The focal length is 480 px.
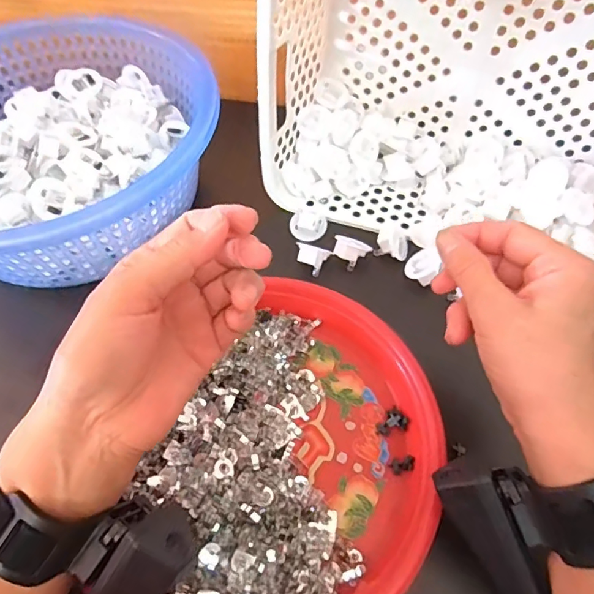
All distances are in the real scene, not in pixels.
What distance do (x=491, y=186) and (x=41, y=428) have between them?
1.267 ft

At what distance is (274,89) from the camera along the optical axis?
0.378 m

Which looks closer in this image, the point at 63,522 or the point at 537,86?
the point at 63,522

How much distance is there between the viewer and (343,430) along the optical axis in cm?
33.3

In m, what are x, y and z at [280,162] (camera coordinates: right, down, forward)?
(-0.015, -0.123, 0.437)

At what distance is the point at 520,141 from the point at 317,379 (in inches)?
11.74

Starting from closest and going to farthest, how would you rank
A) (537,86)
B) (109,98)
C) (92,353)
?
(92,353), (537,86), (109,98)

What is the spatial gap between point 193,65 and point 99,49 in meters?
0.145

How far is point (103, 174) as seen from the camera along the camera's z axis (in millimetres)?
411

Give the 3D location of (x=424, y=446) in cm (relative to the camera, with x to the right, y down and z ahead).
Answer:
(8.3, 9.7, 30.9)

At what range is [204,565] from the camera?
0.276 metres

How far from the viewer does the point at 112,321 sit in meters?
0.206

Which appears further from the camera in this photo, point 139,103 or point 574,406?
point 139,103

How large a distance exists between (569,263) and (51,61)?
0.487 meters

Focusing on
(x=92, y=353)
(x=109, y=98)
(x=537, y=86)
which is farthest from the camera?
(x=109, y=98)

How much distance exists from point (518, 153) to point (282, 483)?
0.360 metres

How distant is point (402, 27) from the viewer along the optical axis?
16.12 inches

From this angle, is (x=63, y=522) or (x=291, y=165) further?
(x=291, y=165)

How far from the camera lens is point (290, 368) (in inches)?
13.96

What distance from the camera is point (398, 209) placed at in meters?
0.446

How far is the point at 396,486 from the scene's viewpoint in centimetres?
31.3

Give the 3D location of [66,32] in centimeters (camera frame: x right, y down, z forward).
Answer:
(-21.8, -25.1, 45.2)

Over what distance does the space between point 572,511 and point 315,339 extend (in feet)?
0.660
